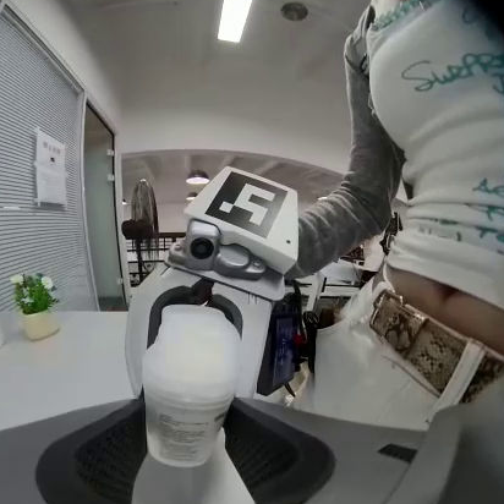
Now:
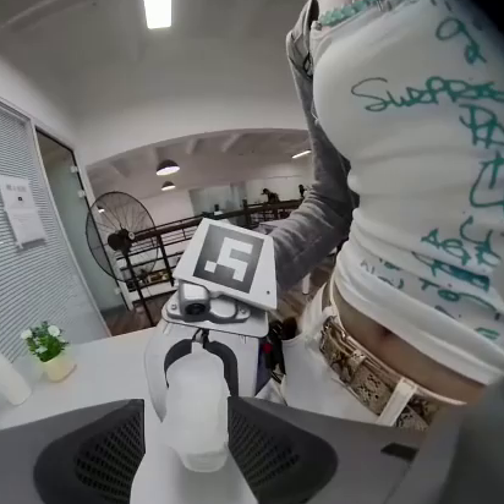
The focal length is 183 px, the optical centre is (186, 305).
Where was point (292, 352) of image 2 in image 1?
[329, 341]
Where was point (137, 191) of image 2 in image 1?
[162, 195]
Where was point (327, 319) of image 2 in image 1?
[380, 295]
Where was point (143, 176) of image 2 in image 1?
[172, 182]
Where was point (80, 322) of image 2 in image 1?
[76, 303]
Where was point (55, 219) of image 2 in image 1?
[79, 192]
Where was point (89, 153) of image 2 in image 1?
[129, 143]
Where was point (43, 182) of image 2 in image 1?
[78, 155]
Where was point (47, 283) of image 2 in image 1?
[53, 249]
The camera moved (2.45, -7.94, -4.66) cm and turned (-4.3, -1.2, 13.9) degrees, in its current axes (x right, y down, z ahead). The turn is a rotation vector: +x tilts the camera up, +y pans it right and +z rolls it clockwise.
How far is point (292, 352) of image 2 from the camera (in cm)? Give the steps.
Same point in image 1: (329, 341)
Lens distortion: too large to triangulate
Depth by eye ~ 23.2 cm
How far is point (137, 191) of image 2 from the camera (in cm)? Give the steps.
Same point in image 1: (162, 195)
Lens distortion: too large to triangulate
Depth by eye ~ 341.3 cm
